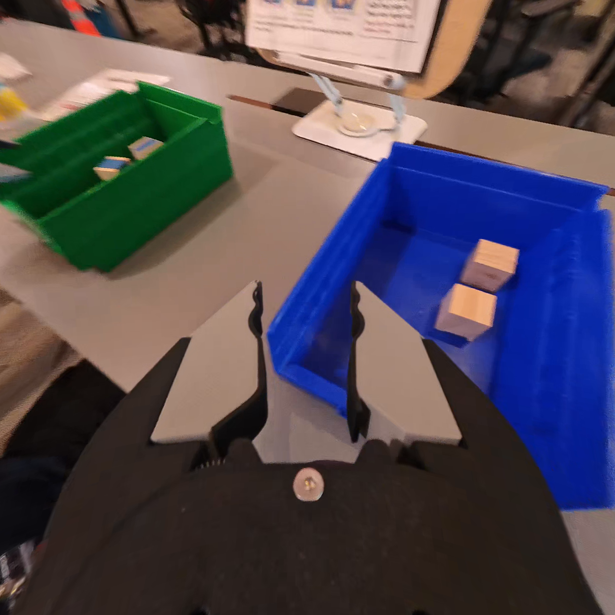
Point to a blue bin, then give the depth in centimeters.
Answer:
(333,266), 26.2 centimeters

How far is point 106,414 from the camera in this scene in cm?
43.2

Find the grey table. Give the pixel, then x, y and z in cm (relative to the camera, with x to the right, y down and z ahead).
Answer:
[259,206], at (-7.7, -16.3, 41.7)

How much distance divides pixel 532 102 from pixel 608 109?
1.589ft

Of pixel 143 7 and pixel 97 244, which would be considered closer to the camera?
pixel 97 244

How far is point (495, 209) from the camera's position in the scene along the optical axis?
304mm

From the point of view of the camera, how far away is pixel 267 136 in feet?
1.707

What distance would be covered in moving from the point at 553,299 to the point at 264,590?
31.4 cm

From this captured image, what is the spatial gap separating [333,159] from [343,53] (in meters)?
0.140

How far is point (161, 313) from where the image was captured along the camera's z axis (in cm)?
32.6

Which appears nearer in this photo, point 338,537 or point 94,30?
point 338,537

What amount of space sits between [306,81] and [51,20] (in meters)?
1.933

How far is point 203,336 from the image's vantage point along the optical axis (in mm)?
93

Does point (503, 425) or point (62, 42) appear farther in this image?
point (62, 42)

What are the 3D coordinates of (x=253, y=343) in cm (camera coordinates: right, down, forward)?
(-1.9, 1.3, 9.0)

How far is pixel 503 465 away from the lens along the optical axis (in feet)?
0.186

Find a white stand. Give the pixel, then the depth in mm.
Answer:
[359, 126], 498 mm

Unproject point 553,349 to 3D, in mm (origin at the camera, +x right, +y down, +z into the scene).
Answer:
(201, 34, 211)

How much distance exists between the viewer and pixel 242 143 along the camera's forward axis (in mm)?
513

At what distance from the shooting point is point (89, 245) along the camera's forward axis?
322mm

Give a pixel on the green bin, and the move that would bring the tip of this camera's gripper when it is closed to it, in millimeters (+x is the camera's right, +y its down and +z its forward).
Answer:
[133, 206], offset (-230, -119, 188)
